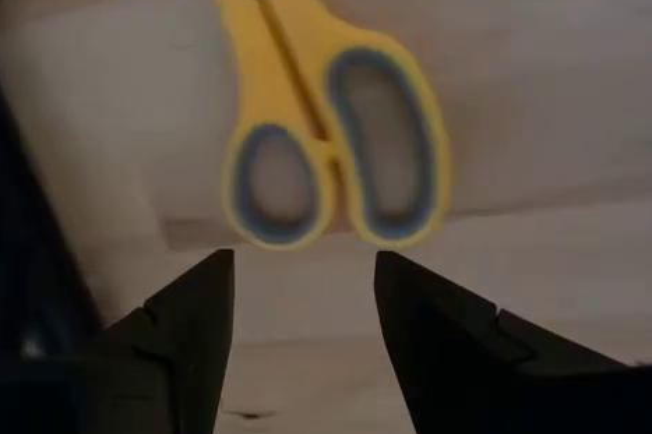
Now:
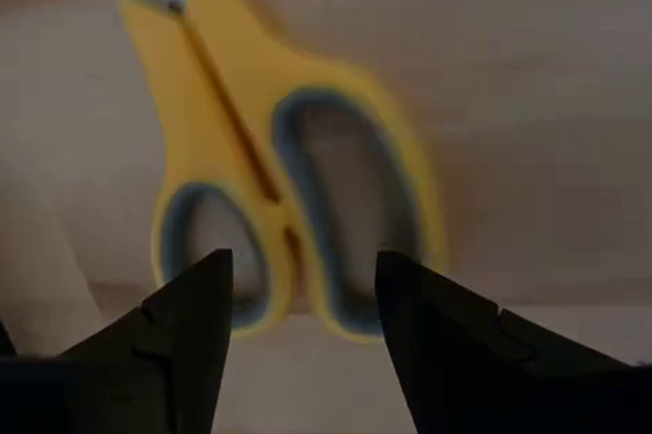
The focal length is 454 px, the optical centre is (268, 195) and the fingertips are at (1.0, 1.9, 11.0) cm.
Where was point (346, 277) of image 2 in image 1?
[379, 196]
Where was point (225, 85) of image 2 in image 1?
[291, 48]
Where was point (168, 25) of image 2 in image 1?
[251, 3]
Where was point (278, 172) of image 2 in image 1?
[329, 114]
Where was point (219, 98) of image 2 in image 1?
[286, 58]
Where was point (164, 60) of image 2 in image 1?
[245, 32]
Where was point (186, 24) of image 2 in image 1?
[262, 3]
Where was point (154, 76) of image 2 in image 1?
[236, 44]
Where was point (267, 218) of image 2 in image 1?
[318, 150]
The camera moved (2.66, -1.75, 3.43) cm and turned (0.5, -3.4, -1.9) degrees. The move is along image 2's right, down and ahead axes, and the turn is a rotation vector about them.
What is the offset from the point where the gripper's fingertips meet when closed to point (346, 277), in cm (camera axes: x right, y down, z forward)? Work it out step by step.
Match in image 1: (379, 196)
Lens distortion: small
Without the rotation = (379, 196) rotated by (-0.5, 3.4, 1.9) degrees = (408, 204)
Parallax in y = 204 - 277 = -73 px
Pixels from centre = 204 - 195 = 9 px
Depth = (focal length * move down - pixels from centre * move ahead) / parallax = (454 * (-1.75) - 9 * 3.43) / (-73) = (-794.5 - 30.87) / (-73) = -825.37 / (-73) = 11.3 cm
Right of the camera = (x - centre x) * depth / focal length = (346 - 268) * 11.3 / 454 = 1.9 cm
Down from the camera = (y - centre y) * depth / focal length = (277 - 195) * 11.3 / 454 = 2.0 cm
Offset = (right, down, depth) - fingertips = (1.9, 2.0, 11.3) - (1.0, 1.9, 11.0) = (0.9, 0.1, 0.3) cm
Between the fingers? yes
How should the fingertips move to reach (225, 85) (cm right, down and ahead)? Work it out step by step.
Match in image 1: (291, 48)
Lens distortion: small
Without the rotation = (291, 48) rotated by (-0.5, 3.4, 1.9) degrees = (323, 53)
Parallax in x = 323 - 225 = 98 px
Pixels from centre = 323 - 268 = 55 px
Depth = (focal length * move right - pixels from centre * move ahead) / parallax = (454 * 2.66 - 55 * 3.43) / 98 = (1207.64 - 188.65) / 98 = 1018.99 / 98 = 10.4 cm
Right of the camera = (x - centre x) * depth / focal length = (225 - 268) * 10.4 / 454 = -1.0 cm
Down from the camera = (y - centre y) * depth / focal length = (85 - 195) * 10.4 / 454 = -2.5 cm
Offset = (right, down, depth) - fingertips = (-1.0, -2.5, 10.4) - (1.0, 1.9, 11.0) = (-2.0, -4.4, -0.6) cm
Between the fingers? no
